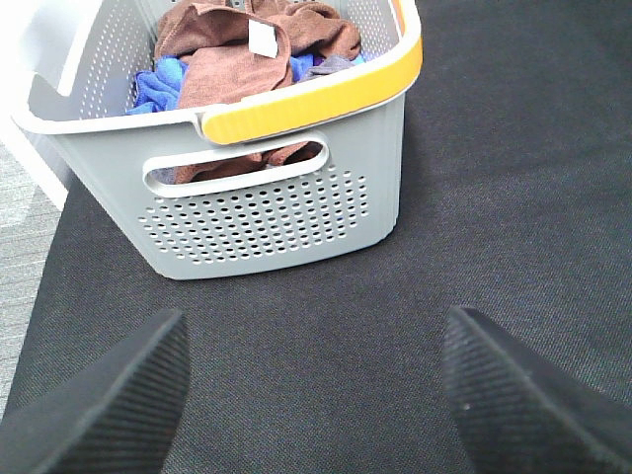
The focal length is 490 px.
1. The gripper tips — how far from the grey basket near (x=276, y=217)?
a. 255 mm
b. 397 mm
a. 255 mm
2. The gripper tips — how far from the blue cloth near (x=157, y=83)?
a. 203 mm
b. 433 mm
b. 433 mm
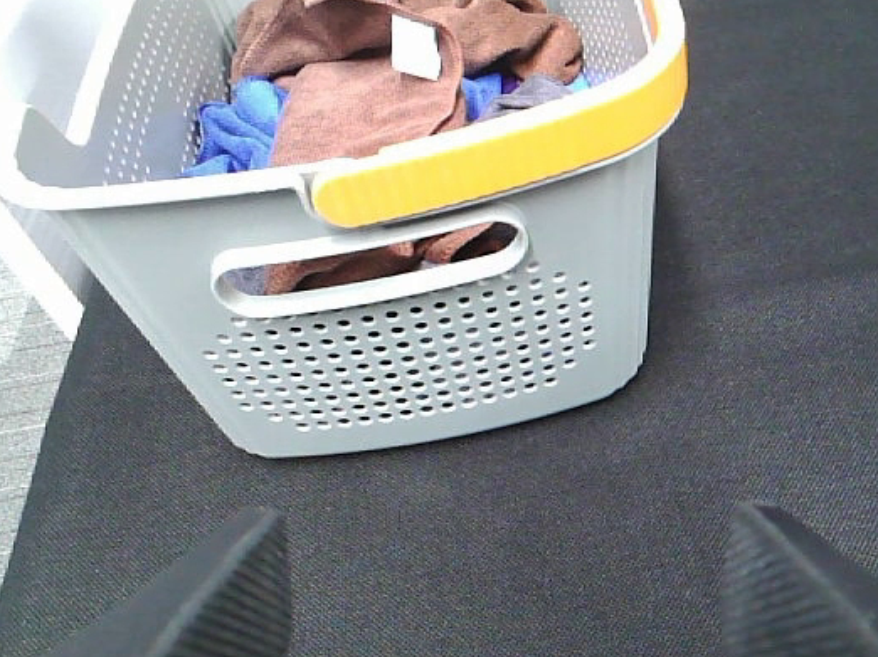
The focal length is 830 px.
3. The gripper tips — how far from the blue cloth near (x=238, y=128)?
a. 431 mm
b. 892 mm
a. 431 mm
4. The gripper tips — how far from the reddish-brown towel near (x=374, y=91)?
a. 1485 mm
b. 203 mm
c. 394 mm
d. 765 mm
c. 394 mm
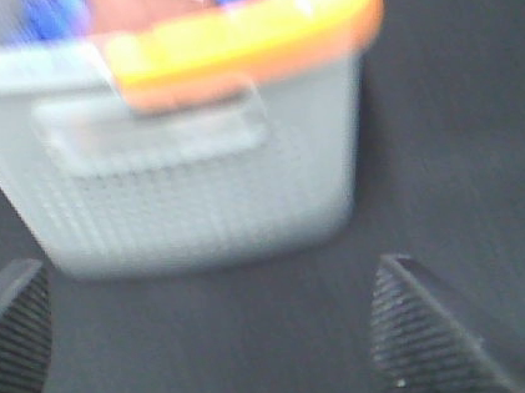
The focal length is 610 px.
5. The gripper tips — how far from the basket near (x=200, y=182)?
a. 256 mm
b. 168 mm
a. 256 mm
